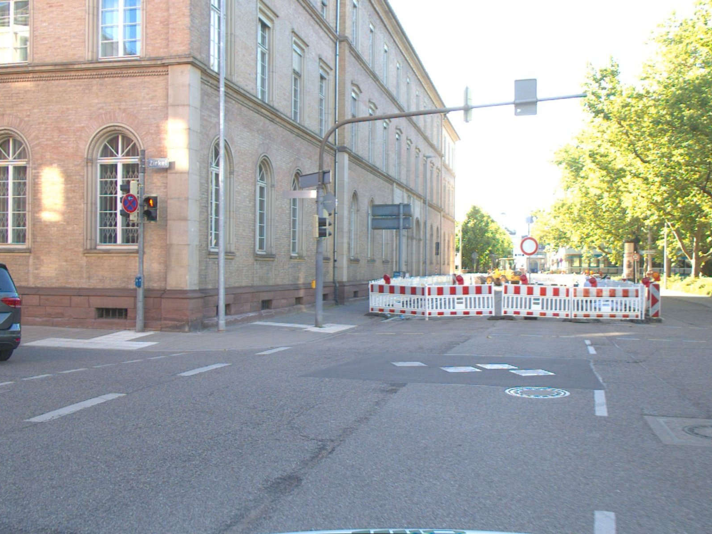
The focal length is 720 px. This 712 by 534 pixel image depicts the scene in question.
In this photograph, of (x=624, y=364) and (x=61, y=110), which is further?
(x=61, y=110)

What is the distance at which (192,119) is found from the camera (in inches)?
651

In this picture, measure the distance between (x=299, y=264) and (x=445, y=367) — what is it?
1383cm

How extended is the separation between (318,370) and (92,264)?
8.97 m

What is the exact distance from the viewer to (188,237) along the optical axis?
16.5 meters

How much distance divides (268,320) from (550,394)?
1305 cm

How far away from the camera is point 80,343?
15062 mm

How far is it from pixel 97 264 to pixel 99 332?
1639 millimetres

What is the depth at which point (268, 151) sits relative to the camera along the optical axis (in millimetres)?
21366

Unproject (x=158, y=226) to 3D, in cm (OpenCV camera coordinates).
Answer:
(-457, -89, 1674)

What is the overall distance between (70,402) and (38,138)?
37.3ft

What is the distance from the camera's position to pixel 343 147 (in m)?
28.4

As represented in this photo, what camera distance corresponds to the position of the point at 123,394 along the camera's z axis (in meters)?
8.47

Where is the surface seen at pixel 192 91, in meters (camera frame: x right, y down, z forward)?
(-3.75, -3.84, 16.54)

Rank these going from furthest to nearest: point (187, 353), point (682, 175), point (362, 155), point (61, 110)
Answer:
point (682, 175) → point (362, 155) → point (61, 110) → point (187, 353)

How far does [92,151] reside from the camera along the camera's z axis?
56.4 ft

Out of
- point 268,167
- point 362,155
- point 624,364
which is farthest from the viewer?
point 362,155

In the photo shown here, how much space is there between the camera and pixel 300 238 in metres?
24.8

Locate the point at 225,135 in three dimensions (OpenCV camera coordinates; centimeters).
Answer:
(-334, -321, 1849)

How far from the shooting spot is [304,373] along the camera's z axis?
10.1 meters

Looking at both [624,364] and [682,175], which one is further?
[682,175]

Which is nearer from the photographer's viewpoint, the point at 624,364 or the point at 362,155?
the point at 624,364

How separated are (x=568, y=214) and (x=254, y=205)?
5965cm
